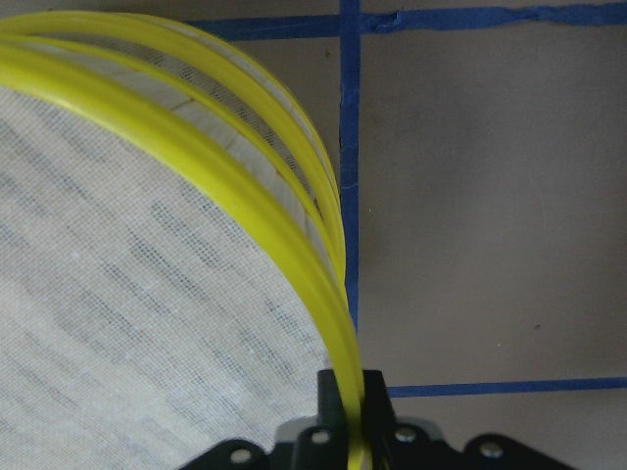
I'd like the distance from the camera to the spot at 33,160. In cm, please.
It's about 13.6 cm away.
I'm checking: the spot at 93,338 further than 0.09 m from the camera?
yes
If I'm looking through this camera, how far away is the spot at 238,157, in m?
I'd say 0.121 m.
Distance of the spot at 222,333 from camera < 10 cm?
no
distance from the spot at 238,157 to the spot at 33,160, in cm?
That's roughly 6.6 cm.
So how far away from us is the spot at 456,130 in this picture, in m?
Close to 0.245 m.
